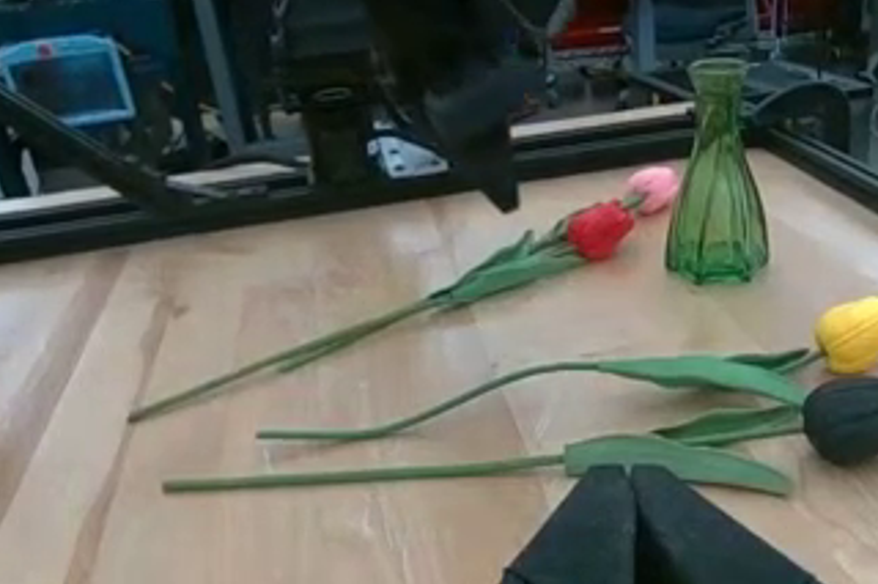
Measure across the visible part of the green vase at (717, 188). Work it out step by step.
Real size ≈ 13.2 cm
Edges: (717, 58), (717, 283)
Apparent size = 283 − 58 = 225 px
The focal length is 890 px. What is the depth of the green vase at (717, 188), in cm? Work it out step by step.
Distance = focal length × real size / apparent size = 890 × 13.2 / 225 = 52.2 cm
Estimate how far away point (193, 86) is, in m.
2.598
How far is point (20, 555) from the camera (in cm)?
36.8
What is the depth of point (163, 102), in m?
2.578
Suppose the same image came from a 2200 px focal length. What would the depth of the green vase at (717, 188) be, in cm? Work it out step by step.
Distance = focal length × real size / apparent size = 2200 × 13.2 / 225 = 129.1 cm
